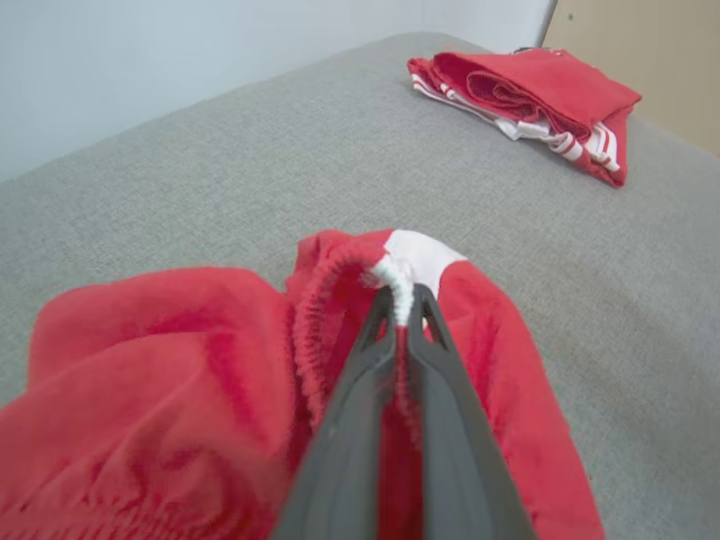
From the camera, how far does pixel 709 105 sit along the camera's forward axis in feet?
2.35

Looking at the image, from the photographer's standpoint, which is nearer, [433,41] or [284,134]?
[284,134]

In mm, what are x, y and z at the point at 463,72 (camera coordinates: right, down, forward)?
(82, -158, 281)

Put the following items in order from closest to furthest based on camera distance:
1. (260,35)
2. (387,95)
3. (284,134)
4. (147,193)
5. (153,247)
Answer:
(153,247) < (147,193) < (284,134) < (387,95) < (260,35)

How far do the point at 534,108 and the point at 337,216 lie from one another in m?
0.18

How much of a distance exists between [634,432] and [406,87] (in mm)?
299

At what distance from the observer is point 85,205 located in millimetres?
211

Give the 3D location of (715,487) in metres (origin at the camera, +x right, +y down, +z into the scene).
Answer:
(0.157, 0.097, 0.142)

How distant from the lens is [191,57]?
39.3 cm

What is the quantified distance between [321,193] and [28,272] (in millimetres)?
146

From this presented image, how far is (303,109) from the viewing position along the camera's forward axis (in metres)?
0.29

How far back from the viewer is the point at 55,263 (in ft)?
0.60

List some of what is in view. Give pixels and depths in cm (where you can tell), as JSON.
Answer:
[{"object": "jersey", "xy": [541, 98], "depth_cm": 25.1}, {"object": "garment", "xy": [164, 360]}]

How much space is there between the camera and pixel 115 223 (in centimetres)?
20.2

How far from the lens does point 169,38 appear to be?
36.9 centimetres

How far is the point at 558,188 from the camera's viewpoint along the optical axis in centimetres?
24.1

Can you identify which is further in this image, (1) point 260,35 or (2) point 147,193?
(1) point 260,35

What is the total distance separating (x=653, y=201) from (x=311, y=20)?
444 millimetres
